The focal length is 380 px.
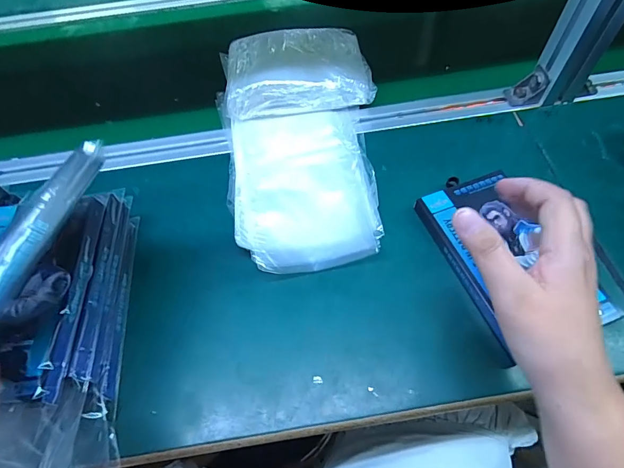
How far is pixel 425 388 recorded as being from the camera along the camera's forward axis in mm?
295

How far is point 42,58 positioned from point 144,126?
229 millimetres

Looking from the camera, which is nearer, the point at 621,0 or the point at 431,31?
the point at 621,0

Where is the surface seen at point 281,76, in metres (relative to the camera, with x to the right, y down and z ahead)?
(-0.035, -0.180, 0.431)

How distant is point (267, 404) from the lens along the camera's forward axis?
297mm

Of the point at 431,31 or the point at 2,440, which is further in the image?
the point at 431,31

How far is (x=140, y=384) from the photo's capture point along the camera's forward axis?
306mm

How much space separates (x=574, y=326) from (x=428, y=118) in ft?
1.021

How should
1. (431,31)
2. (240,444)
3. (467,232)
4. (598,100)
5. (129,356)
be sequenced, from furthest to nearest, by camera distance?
1. (431,31)
2. (598,100)
3. (129,356)
4. (240,444)
5. (467,232)

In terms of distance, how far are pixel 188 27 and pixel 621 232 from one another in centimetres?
62.3

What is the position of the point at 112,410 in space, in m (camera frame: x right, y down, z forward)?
(-0.154, 0.137, 0.292)

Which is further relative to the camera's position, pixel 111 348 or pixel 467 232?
pixel 111 348

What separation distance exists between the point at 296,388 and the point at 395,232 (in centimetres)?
16.9

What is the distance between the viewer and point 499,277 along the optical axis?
8.69 inches

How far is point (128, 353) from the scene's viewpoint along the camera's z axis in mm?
316

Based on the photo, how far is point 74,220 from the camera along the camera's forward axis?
1.007 ft

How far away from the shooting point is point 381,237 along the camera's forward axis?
1.192ft

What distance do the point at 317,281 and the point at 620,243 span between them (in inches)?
11.25

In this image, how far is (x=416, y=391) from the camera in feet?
0.966

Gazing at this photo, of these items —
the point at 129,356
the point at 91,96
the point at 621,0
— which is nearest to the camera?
the point at 129,356

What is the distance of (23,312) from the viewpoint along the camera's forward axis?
0.273 meters

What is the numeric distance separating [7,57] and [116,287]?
0.468 metres

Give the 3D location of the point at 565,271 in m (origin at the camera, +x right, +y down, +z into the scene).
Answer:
(0.143, 0.021, 0.212)
